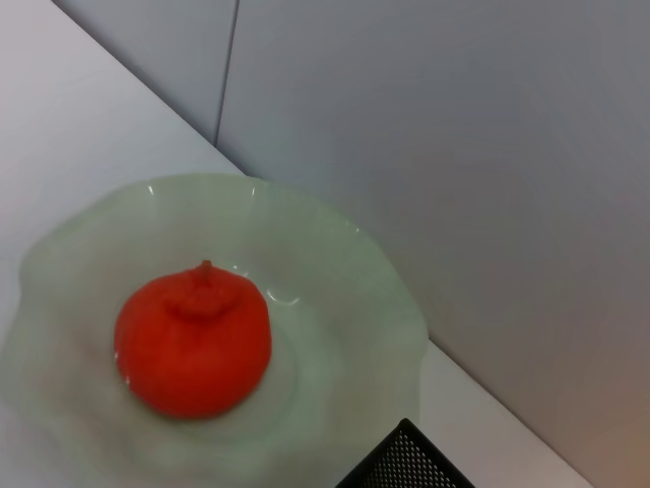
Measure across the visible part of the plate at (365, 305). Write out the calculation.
Actual size: about 21.9 cm
Edge pixels: (10, 330), (426, 330)
Apparent size = 426 - 10 = 416 px
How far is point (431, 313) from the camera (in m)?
0.412
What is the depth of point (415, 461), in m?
0.246
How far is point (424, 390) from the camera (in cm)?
39.6
